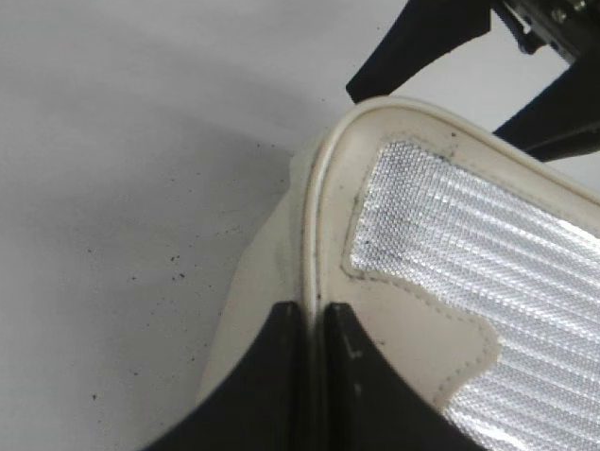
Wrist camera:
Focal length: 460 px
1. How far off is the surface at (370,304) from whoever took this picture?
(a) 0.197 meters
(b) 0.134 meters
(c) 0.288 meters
(b) 0.134 meters
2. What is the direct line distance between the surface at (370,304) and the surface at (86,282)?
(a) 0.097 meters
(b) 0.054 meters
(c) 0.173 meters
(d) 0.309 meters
(c) 0.173 meters
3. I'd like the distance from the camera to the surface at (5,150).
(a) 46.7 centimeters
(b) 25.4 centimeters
(b) 25.4 centimeters
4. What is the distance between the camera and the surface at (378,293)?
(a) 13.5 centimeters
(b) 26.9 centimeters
(a) 13.5 centimeters
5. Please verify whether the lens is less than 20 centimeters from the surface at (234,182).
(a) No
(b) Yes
(a) No
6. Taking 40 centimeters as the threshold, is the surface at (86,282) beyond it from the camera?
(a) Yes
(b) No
(b) No
